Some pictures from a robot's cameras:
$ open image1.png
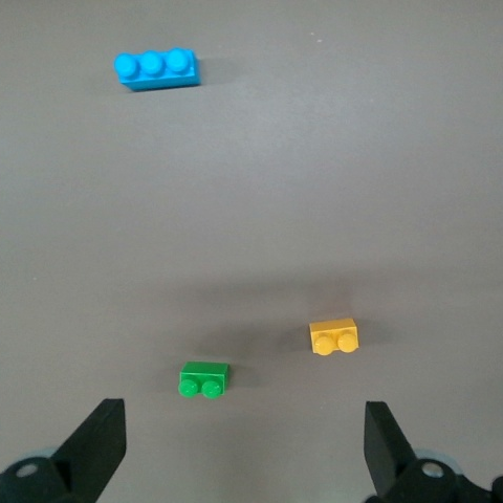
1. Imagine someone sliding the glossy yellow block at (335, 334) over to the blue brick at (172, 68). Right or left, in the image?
left
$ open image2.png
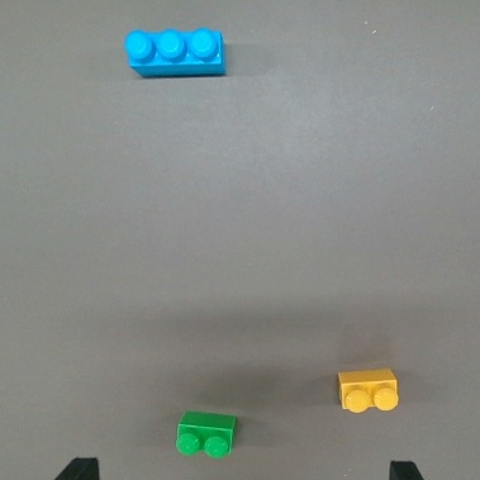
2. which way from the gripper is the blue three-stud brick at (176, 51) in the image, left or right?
left
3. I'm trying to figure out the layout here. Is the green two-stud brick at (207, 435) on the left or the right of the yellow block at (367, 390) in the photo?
left
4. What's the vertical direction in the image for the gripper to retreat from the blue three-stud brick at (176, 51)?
down
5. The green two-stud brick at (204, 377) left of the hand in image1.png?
Yep
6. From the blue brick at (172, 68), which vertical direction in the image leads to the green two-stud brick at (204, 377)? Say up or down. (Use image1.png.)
down
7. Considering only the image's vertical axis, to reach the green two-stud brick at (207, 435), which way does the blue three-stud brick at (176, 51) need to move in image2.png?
down
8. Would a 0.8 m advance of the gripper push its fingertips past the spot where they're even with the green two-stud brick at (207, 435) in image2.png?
Yep
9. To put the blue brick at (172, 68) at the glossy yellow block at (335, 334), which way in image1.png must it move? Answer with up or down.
down
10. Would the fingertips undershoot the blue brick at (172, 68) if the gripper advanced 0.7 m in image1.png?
Nope
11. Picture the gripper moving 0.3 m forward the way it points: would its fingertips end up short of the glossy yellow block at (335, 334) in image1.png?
Yep
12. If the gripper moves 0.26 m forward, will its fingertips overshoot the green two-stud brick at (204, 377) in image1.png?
Nope
